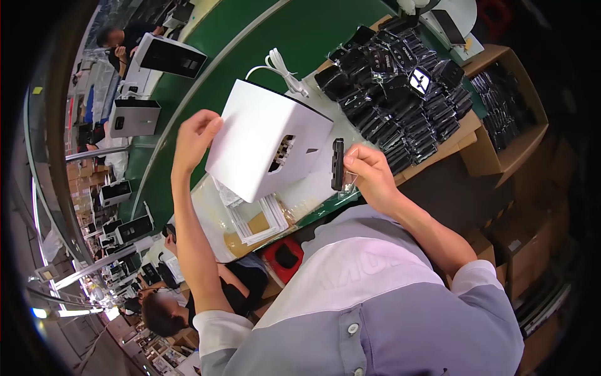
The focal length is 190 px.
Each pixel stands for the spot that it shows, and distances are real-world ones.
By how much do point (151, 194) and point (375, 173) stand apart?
5.372 feet

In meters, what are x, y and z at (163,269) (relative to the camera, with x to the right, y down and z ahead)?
(-1.283, 0.706, 1.289)

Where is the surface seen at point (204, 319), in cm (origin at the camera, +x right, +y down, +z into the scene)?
(-16.3, 20.8, 23.2)

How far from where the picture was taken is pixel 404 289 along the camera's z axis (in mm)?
172

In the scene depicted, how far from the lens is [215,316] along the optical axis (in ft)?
0.789

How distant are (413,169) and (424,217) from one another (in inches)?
11.82

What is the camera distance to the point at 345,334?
148 millimetres

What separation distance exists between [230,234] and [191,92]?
768mm

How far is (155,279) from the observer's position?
4.593ft

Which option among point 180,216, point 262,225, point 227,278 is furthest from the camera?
point 227,278

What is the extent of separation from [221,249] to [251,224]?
0.985 feet

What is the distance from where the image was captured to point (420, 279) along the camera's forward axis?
0.592 feet

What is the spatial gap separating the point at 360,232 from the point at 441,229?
0.161 meters

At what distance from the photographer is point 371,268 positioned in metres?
0.216

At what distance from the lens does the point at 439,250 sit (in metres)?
0.289

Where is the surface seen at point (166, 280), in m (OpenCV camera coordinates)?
(-1.291, 0.834, 1.311)

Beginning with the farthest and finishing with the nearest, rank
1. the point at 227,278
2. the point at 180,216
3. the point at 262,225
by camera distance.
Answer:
the point at 227,278 → the point at 262,225 → the point at 180,216

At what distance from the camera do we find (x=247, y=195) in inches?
13.73

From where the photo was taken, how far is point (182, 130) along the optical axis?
0.290m

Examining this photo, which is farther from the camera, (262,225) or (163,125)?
(163,125)

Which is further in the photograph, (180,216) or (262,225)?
(262,225)

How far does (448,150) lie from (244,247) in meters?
0.889
